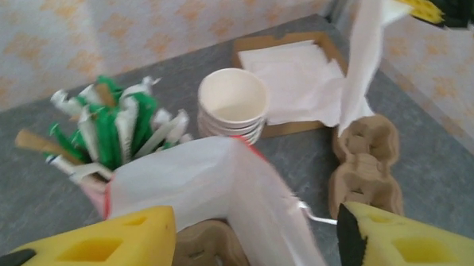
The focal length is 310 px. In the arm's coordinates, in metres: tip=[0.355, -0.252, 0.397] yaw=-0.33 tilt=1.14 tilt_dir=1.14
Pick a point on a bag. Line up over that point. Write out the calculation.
Bag: at (209, 178)
Spot straight below the gripper: below the picture
Error right in the picture ~ -0.007 m
Error up in the picture ~ 0.094 m
Picture right, in the arm's axes = (cos(yaw), sin(yaw)) = (cos(-0.33), sin(-0.33)) = (0.946, -0.324)
Picture up, in the arm's axes = (-sin(yaw), cos(yaw)) = (0.324, 0.946)
Move = error right * picture right + error up * picture up = -0.007 * (0.946, -0.324) + 0.094 * (0.324, 0.946) = (0.024, 0.091) m
Goal = tip + move = (0.355, -0.252) + (0.024, 0.091) = (0.379, -0.161) m
Length of the move = sqrt(0.024**2 + 0.091**2) = 0.094 m
Lined up before the move (within 0.02 m)? 0.094 >= 0.02, so no
